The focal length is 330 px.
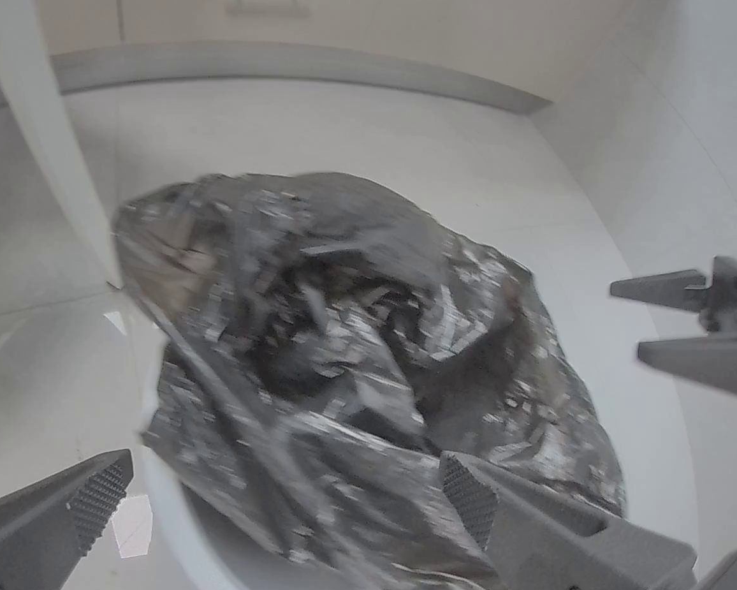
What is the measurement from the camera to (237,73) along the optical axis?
57.6 centimetres

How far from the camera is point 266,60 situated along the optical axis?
580mm

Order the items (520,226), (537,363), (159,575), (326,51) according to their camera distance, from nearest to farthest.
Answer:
(537,363), (159,575), (326,51), (520,226)

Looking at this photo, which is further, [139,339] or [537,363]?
[139,339]

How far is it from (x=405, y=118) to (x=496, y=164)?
26.3cm

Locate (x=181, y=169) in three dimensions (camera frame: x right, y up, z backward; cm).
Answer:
(-27.7, 19.8, -43.2)

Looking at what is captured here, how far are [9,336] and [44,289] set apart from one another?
73mm

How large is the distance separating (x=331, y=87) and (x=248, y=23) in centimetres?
26.8

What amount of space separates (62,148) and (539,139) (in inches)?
51.22

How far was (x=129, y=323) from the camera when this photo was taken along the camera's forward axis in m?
0.316

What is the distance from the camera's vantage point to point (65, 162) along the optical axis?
16.2 cm

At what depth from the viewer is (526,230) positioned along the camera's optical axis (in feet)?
2.444

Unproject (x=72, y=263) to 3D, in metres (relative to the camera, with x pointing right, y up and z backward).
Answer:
(-0.365, 0.041, -0.305)

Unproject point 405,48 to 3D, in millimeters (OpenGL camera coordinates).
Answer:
(106, 525, -627)

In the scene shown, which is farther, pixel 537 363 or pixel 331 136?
pixel 331 136

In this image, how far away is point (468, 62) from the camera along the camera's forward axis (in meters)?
0.726

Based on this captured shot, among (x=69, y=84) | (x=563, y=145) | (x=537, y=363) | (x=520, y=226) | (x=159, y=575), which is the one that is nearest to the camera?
(x=537, y=363)

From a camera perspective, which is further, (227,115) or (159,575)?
(227,115)

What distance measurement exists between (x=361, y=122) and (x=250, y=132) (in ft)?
0.829

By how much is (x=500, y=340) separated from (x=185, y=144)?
528 mm

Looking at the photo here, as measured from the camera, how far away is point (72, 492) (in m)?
0.047

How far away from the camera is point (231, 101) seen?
1.777 feet

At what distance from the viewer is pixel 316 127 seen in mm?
597
